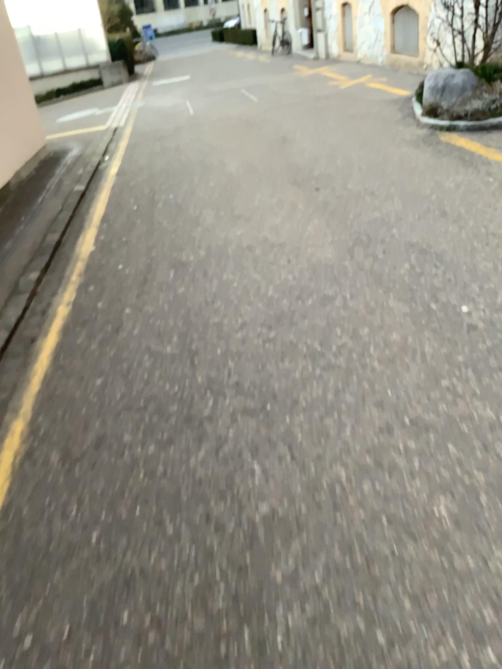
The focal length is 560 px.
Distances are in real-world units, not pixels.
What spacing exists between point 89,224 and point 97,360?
89.6 inches

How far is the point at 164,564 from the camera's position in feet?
5.11

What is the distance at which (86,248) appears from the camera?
13.4ft

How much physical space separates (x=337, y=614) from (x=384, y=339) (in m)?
1.27

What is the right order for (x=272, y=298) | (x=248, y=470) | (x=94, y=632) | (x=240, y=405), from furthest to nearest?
(x=272, y=298) → (x=240, y=405) → (x=248, y=470) → (x=94, y=632)

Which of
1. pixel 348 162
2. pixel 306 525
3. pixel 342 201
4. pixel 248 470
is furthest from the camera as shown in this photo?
pixel 348 162

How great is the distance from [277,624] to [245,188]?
3.88m

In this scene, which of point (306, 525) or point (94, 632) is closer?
point (94, 632)

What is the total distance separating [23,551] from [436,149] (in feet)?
14.8

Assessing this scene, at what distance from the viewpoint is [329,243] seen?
3434 millimetres

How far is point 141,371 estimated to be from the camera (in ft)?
8.12

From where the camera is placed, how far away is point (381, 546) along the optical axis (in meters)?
1.50

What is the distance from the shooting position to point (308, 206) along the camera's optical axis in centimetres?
409

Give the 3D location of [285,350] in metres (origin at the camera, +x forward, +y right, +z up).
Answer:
(2.43, 0.15, -0.10)

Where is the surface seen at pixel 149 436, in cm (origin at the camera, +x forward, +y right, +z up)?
(207, -37, -40)

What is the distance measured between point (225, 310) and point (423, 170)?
2.44m

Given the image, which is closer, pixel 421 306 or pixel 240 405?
pixel 240 405

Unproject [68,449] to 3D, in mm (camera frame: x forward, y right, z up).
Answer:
(2092, -676, -455)

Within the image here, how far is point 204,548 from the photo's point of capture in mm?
1584

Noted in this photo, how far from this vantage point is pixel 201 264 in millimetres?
3475

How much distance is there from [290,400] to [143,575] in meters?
0.84

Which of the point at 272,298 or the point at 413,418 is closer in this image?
the point at 413,418

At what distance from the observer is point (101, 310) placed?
3.10 meters
